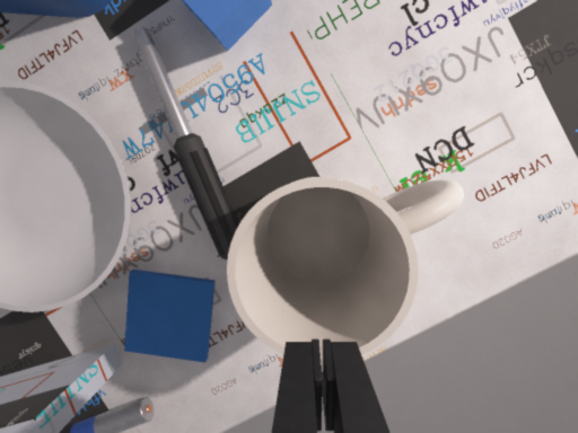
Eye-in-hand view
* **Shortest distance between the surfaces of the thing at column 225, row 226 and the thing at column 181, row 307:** 1.7 cm
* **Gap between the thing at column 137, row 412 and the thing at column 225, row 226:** 10.4 cm
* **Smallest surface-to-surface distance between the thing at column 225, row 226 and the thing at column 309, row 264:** 0.8 cm
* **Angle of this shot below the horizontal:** 81 deg
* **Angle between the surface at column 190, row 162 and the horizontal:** 8 deg
